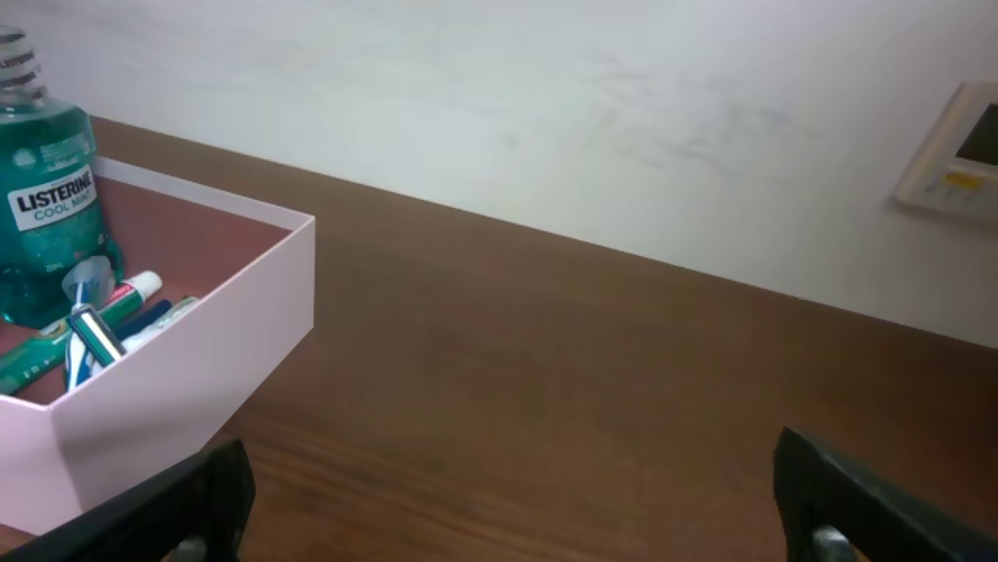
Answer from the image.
- How far is the teal Listerine bottle displaced sideways from the gripper fingers?
[A] 27.3 cm to the left [B] 27.3 cm to the right
- A
- Operator check: the small toothpaste tube @ (36, 356) left or right of TCP?
[A] left [B] right
- A
- In which lateral direction, left or right, does the box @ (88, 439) sit relative to the gripper?
[A] left [B] right
- A
- Report the distance the small toothpaste tube @ (36, 356) lies ahead of the fingertips along the gripper's heading.
[A] 30.6 cm [B] 9.7 cm [C] 5.4 cm [D] 17.2 cm
- D
